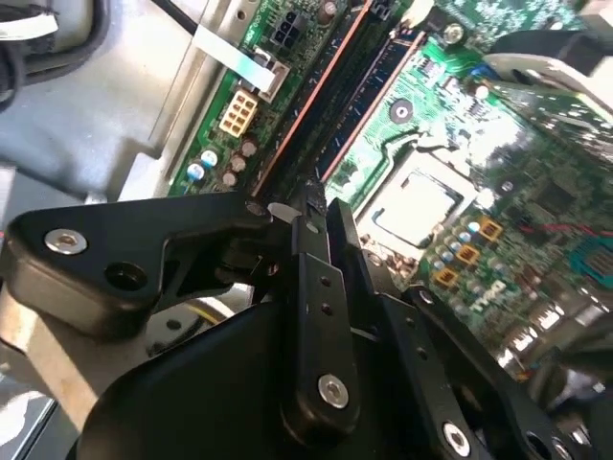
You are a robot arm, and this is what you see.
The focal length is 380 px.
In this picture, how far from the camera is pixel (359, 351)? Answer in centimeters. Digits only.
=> 8.5
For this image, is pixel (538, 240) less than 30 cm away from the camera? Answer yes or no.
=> yes
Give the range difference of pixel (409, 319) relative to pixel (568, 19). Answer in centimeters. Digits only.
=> -7.5
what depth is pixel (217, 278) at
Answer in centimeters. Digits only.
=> 10.5
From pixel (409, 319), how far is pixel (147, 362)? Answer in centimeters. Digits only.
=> 6.1
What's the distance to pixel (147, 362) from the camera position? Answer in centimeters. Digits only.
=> 6.2
